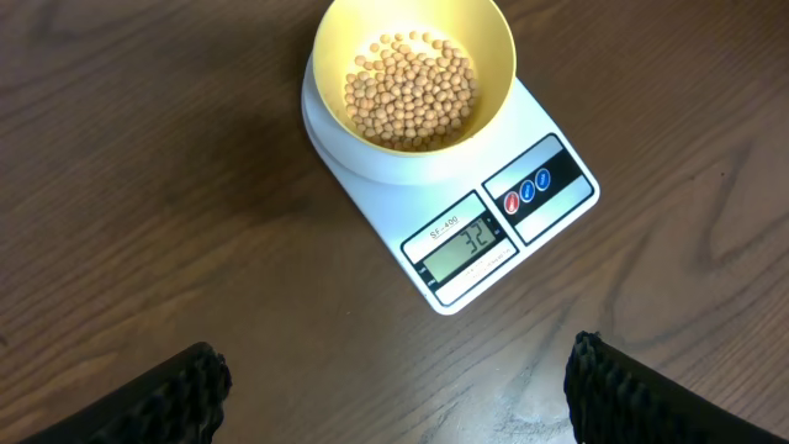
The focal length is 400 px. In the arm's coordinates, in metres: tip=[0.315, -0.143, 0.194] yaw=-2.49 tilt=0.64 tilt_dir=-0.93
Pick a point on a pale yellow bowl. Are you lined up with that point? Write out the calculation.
Pale yellow bowl: at (466, 22)
Where the gripper would land, going straight down: (393, 318)
Error right in the image ≈ 0.044 m
Error up in the image ≈ 0.191 m
Image right, in the arm's axes = (cos(yaw), sin(yaw)) = (cos(-2.49), sin(-2.49)) = (-0.795, -0.606)
Image up, in the arm's axes = (-sin(yaw), cos(yaw)) = (0.606, -0.795)
Move = error right × image right + error up × image up = 0.044 × (-0.795, -0.606) + 0.191 × (0.606, -0.795) = (0.081, -0.179) m
New position = tip + move = (0.315, -0.143) + (0.081, -0.179) = (0.396, -0.322) m
Length of the move = √(0.081² + (-0.179)²) = 0.196 m
Lined up (within 0.02 m)? 0.196 ≥ 0.02, so no
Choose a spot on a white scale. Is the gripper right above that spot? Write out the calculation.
White scale: at (461, 226)
Where the gripper would land, going straight down: (393, 318)
Error right in the image ≈ 0.047 m
Error up in the image ≈ 0.066 m
Image right, in the arm's axes = (cos(yaw), sin(yaw)) = (cos(-2.49), sin(-2.49)) = (-0.795, -0.606)
Image up, in the arm's axes = (-sin(yaw), cos(yaw)) = (0.606, -0.795)
Move = error right × image right + error up × image up = 0.047 × (-0.795, -0.606) + 0.066 × (0.606, -0.795) = (0.003, -0.081) m
New position = tip + move = (0.315, -0.143) + (0.003, -0.081) = (0.318, -0.224) m
Length of the move = √(0.003² + (-0.081)²) = 0.081 m
Lined up (within 0.02 m)? 0.081 ≥ 0.02, so no
